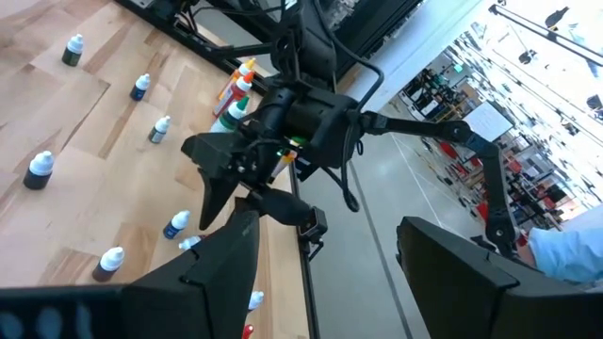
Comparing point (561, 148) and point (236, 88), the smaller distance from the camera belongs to point (236, 88).
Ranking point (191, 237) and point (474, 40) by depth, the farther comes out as point (474, 40).
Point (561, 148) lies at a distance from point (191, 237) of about 488.4 centimeters.
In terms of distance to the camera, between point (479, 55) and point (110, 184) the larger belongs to point (479, 55).
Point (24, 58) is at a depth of 39.4 centimeters.
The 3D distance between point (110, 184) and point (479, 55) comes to 524.2 centimeters.
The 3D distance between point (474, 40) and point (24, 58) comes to 530.6 centimeters.
